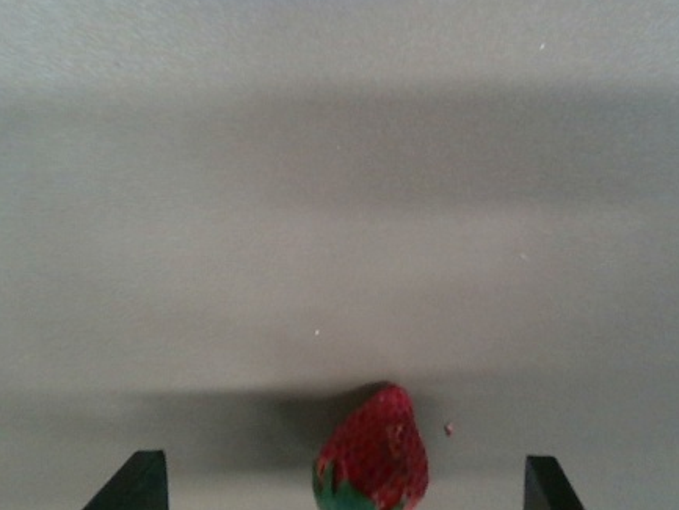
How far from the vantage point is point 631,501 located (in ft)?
0.63

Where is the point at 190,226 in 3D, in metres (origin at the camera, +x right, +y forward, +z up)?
(-0.039, 0.163, 0.007)

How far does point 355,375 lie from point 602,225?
0.270ft

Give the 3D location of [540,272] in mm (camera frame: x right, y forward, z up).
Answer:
(57, 167, -5)

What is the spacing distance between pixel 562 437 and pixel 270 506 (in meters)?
0.09

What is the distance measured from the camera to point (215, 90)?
0.498 ft

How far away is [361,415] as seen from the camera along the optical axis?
0.556 feet

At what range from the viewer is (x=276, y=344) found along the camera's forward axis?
17.4 centimetres

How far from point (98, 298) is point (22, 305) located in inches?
0.78

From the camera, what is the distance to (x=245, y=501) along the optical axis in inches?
7.49

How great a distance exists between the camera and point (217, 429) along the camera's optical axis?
18.3cm

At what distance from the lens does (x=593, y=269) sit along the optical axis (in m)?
0.17

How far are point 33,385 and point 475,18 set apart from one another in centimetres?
15.5

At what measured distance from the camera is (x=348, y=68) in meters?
0.15

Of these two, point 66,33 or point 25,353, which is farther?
point 25,353

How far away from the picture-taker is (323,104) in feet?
0.50

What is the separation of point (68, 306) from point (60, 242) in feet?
0.06

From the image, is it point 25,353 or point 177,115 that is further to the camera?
point 25,353

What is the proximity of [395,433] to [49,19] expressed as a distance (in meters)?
0.13

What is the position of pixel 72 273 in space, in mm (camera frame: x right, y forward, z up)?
(-70, 167, -5)

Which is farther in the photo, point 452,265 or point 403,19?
point 452,265
